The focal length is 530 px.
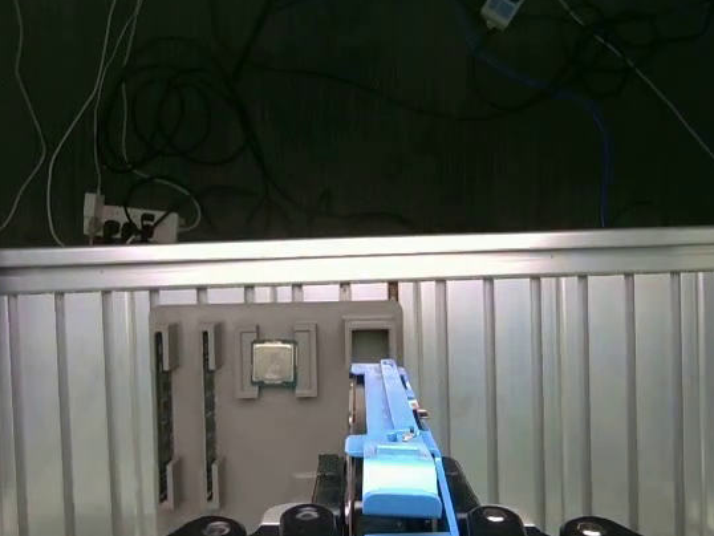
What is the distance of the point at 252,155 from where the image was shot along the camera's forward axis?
127.6cm

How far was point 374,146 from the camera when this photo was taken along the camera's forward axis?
127.8 cm

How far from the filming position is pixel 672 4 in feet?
4.192

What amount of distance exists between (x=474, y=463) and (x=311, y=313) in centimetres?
18.8

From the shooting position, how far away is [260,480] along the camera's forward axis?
0.429 meters

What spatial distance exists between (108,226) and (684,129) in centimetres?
142.7

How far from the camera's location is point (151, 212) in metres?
1.261

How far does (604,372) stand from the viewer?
0.440 m

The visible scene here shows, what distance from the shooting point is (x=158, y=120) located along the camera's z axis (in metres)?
1.276

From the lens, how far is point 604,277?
1.443ft

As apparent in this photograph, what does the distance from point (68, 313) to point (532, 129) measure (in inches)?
45.09

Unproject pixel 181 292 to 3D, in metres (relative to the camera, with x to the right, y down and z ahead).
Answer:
(-0.146, 0.021, 0.437)

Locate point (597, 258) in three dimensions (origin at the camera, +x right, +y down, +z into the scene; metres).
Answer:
(0.203, -0.008, 0.439)

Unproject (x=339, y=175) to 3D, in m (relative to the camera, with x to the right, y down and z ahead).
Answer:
(-0.043, -0.223, 1.278)

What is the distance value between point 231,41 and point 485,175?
695mm

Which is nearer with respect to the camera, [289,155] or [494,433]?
[494,433]

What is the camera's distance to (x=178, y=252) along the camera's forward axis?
1.434 ft

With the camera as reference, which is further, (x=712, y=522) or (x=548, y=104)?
(x=548, y=104)

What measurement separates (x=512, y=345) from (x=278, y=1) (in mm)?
1135

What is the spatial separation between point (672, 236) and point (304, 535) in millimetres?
442

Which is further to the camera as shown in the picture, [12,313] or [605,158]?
[605,158]
